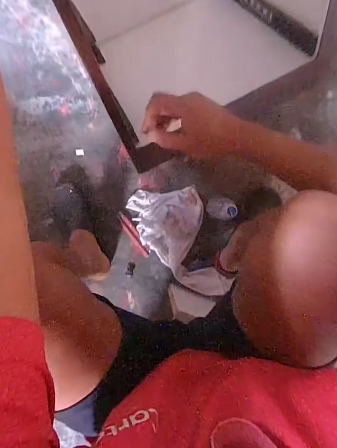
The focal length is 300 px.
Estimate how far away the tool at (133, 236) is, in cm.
86.4
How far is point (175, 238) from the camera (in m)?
0.834
